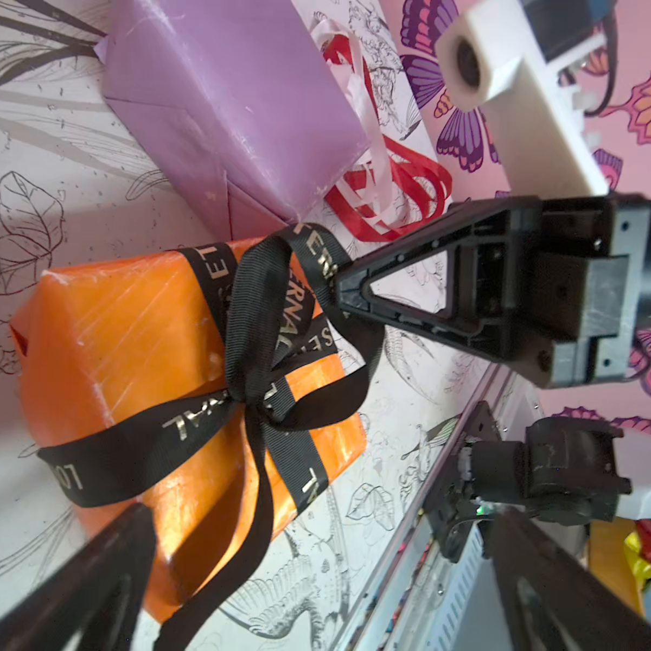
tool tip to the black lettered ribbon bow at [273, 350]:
8 centimeters
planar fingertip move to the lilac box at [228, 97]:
5 centimeters to the left / 10 centimeters up
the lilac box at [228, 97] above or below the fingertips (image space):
above
